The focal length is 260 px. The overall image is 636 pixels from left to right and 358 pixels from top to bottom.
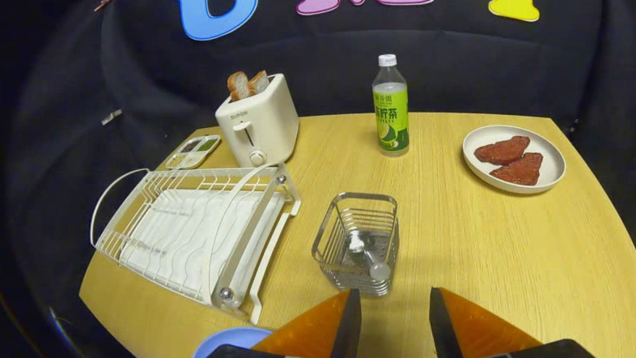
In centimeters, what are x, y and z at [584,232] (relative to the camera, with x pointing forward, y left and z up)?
(22.0, -35.9, -8.7)

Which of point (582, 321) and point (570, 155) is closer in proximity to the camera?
point (582, 321)

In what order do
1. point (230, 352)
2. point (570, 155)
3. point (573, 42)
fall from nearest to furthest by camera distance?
point (230, 352) → point (570, 155) → point (573, 42)

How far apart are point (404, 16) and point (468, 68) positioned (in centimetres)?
23.6

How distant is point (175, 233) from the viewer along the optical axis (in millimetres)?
445

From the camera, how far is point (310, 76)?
2.266ft

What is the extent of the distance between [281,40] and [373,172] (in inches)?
19.59

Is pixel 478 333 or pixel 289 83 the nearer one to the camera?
pixel 478 333

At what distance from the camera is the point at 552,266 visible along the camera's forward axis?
8.25 inches

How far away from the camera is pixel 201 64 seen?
2.380 feet

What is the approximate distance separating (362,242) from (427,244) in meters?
0.08

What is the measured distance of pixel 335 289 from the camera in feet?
0.95

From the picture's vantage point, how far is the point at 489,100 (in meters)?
0.61

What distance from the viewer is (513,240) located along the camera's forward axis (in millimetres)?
262

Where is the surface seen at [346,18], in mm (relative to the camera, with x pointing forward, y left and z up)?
(550, -35, 459)

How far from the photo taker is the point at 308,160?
0.53m

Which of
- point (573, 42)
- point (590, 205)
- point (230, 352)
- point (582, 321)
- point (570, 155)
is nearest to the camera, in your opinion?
point (230, 352)

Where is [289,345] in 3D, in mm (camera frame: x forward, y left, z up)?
(86, 18, -74)

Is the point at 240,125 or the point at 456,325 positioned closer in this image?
the point at 456,325

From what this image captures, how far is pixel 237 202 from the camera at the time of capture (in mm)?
458

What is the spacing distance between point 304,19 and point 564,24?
72.2 cm

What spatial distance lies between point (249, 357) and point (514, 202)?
0.39 metres

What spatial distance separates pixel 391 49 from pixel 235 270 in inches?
25.16
